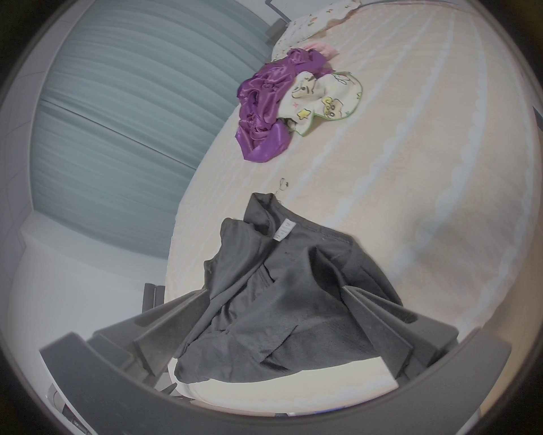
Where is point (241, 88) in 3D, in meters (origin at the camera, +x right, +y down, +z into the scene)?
(-0.082, -0.360, 0.323)

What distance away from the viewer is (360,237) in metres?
0.122

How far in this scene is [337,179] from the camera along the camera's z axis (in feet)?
0.526

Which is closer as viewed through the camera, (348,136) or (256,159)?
(348,136)

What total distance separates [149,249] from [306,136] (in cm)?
253.4

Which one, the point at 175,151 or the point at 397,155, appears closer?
the point at 397,155

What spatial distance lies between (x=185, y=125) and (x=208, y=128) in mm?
232

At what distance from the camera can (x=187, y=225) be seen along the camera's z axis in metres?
0.657

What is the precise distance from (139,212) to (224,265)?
1966 mm

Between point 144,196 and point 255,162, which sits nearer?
point 255,162

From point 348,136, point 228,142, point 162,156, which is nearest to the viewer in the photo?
point 348,136

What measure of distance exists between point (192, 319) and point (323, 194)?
171 mm

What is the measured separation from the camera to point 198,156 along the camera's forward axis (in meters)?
1.391

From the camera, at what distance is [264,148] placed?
0.901ft

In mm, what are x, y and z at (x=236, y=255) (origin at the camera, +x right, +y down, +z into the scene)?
(-55, 60, 229)

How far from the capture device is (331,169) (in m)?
0.171

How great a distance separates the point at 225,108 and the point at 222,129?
456 mm

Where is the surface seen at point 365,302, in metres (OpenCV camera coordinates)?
(0.051, 0.046, 0.065)

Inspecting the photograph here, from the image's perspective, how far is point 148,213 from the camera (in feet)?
4.960

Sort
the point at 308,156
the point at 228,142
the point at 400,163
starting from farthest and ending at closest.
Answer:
the point at 228,142 > the point at 308,156 > the point at 400,163

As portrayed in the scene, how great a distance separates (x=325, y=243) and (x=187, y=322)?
0.133m

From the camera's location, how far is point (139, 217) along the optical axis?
147.6 cm

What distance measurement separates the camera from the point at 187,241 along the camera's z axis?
577mm
